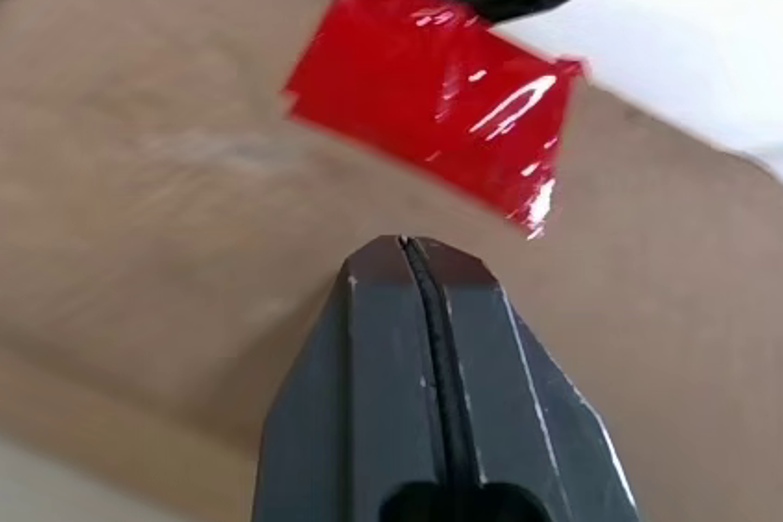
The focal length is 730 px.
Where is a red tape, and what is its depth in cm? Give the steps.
Location: (435, 104)
Opposite edges: (317, 29), (557, 151)
Apparent size = √((557 − 317)² + (151 − 29)²) = 269 px
True size ≈ 4.9 cm
Distance = focal length × true size ÷ apparent size = 730 × 4.9 ÷ 269 = 13.3 cm
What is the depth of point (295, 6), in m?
0.13
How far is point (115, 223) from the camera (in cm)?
9.9
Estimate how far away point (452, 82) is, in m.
0.14
